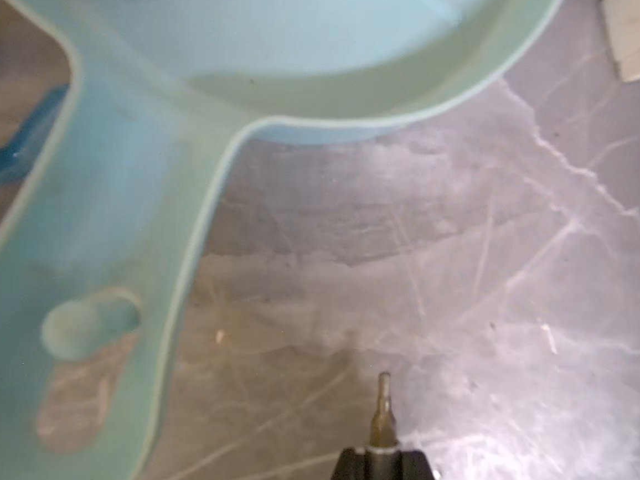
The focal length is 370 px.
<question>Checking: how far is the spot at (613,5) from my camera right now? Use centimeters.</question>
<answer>10.1cm</answer>
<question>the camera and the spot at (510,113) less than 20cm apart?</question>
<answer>Yes</answer>
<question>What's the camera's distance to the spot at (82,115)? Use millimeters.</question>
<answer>77mm</answer>
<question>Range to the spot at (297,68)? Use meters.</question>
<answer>0.105m</answer>
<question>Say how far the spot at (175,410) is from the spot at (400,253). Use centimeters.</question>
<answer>7.4cm</answer>
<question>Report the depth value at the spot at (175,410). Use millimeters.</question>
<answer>106mm</answer>
